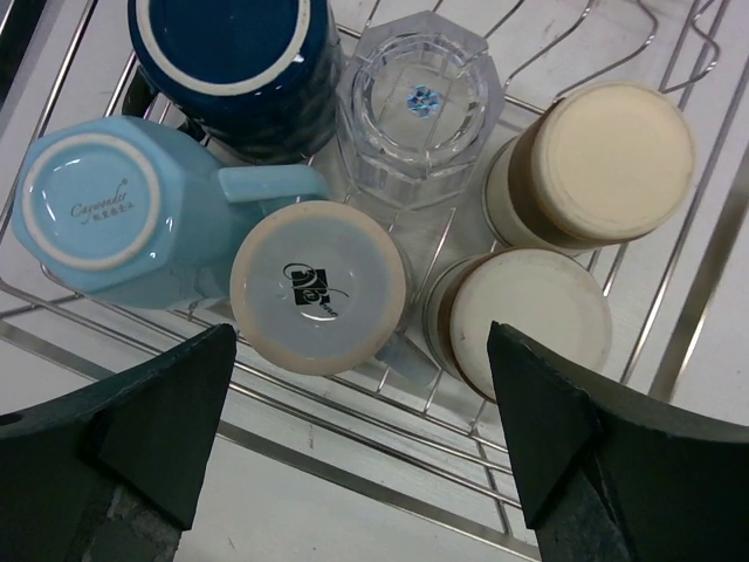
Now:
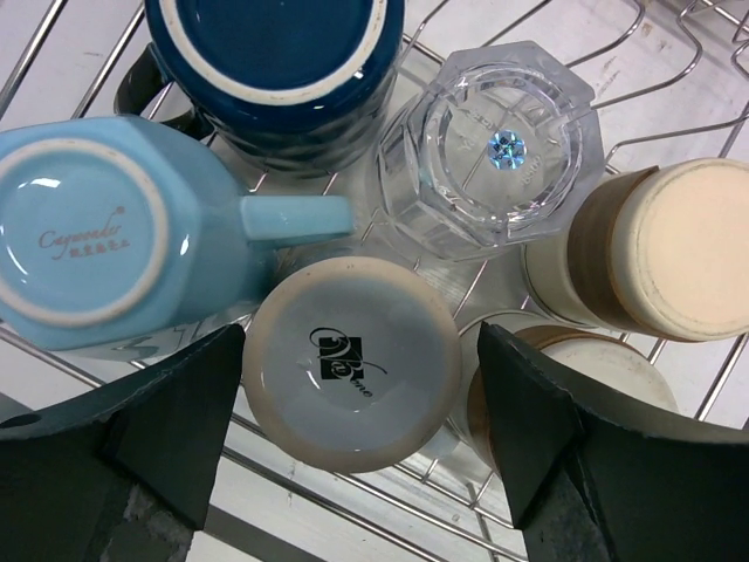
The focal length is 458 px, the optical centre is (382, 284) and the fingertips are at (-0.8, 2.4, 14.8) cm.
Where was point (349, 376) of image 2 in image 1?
[318, 301]
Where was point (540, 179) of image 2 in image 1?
[454, 120]
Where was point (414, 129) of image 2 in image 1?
[345, 96]
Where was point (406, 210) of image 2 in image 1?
[357, 166]
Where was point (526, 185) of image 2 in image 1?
[443, 127]
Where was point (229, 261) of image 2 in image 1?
[214, 219]
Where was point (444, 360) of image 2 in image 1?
[387, 273]
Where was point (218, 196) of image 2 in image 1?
[198, 167]
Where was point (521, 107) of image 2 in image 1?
[429, 64]
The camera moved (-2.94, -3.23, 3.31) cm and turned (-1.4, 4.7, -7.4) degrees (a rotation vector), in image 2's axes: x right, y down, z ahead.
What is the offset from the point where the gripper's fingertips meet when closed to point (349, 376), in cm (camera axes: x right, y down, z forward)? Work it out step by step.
Match in image 1: (318, 301)
Lens distortion: small
With the camera's turn undone = (318, 301) rotated by (1.4, -4.7, 7.4) degrees = (278, 279)
Parallax in y = 279 - 376 = -97 px
Pixels from centre = 279 - 284 = -5 px
Depth = (focal length * move down - pixels from centre * move ahead) / parallax = (458 * (-3.23) - (-5) * 3.31) / (-97) = (-1479.34 - (-16.55)) / (-97) = -1462.79 / (-97) = 15.1 cm
Right of the camera = (x - centre x) * depth / focal length = (349 - 382) * 15.1 / 458 = -1.1 cm
Down from the camera = (y - centre y) * depth / focal length = (376 - 284) * 15.1 / 458 = 3.0 cm
From the fingertips = (right, down, depth) - fingertips = (-1.1, 3.0, 15.1) - (-0.8, 2.4, 14.8) = (-0.3, 0.6, 0.3) cm
Between the fingers? yes
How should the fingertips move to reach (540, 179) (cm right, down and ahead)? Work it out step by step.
Match in image 1: (454, 120)
Lens distortion: small
With the camera's turn undone = (454, 120) rotated by (1.4, -4.7, 7.4) degrees = (438, 117)
Parallax in x = 438 - 540 = -102 px
Pixels from centre = 438 - 382 = 56 px
Depth = (focal length * move right - pixels from centre * move ahead) / parallax = (458 * (-2.94) - 56 * 3.31) / (-102) = (-1346.52 - 185.36) / (-102) = -1531.88 / (-102) = 15.0 cm
Right of the camera = (x - centre x) * depth / focal length = (540 - 382) * 15.0 / 458 = 5.2 cm
Down from the camera = (y - centre y) * depth / focal length = (179 - 284) * 15.0 / 458 = -3.4 cm
From the fingertips = (right, down, depth) - fingertips = (5.2, -3.4, 15.0) - (-0.8, 2.4, 14.8) = (6.0, -5.8, 0.2) cm
Between the fingers? no
